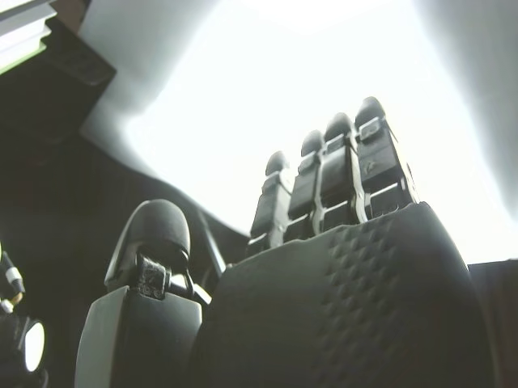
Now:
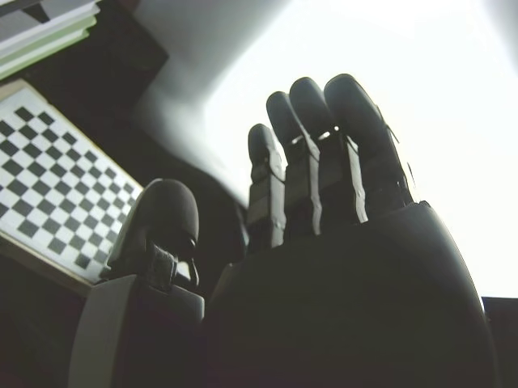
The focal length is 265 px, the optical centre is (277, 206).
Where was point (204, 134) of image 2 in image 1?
[159, 144]
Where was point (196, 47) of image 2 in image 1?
[143, 61]
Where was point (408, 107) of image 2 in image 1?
[341, 106]
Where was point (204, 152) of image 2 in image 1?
[161, 161]
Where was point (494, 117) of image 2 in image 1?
[410, 109]
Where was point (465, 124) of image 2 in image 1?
[389, 117]
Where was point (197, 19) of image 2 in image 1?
[142, 35]
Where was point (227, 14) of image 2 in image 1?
[170, 29]
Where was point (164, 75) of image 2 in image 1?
[113, 89]
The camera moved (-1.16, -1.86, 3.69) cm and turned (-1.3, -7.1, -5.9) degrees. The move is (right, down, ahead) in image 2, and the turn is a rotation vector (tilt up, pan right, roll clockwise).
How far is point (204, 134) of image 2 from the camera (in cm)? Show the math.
In image 1: (159, 144)
Lens distortion: small
Without the rotation = (159, 144) rotated by (1.3, 7.1, 5.9) degrees = (203, 131)
Parallax in y = 131 - 134 = -3 px, too small to triangulate
Depth by eye: about 59.5 cm
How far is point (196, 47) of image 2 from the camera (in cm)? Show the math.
In image 1: (143, 61)
Lens distortion: small
Without the rotation = (143, 61) rotated by (1.3, 7.1, 5.9) degrees = (195, 50)
Parallax in y = 50 - 47 = 3 px, too small to triangulate
Depth by eye: about 44.4 cm
